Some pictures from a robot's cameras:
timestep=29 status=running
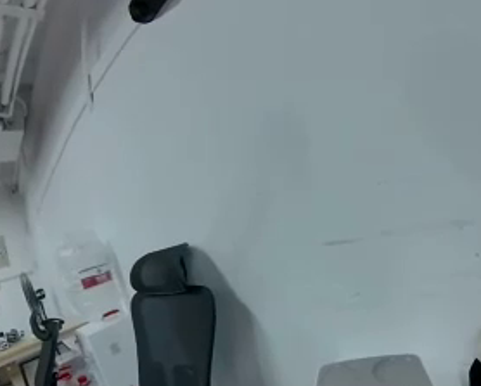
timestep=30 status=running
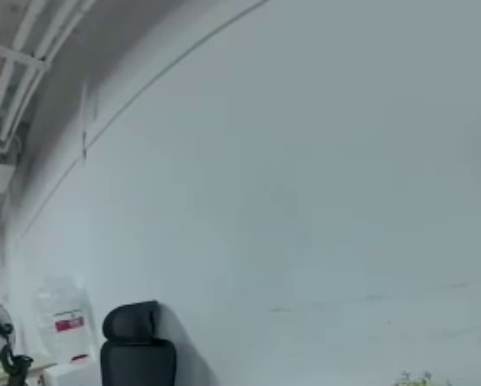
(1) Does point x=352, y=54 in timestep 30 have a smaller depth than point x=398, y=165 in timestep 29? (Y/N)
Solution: N.
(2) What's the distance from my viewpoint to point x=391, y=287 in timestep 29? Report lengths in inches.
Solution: 18.9 inches.
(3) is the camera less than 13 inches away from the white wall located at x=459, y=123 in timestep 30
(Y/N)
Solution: N.
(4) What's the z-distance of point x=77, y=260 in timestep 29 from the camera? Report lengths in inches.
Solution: 53.8 inches.
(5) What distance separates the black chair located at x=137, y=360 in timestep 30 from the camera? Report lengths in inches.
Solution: 34.7 inches.
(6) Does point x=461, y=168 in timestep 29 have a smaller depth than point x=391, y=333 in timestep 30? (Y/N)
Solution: Y.
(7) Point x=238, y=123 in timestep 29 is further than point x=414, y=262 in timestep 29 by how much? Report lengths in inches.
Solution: 13.1 inches.
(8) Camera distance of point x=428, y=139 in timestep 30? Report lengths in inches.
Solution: 21.3 inches.
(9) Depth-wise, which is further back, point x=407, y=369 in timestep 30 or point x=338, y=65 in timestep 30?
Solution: Point x=338, y=65 in timestep 30.
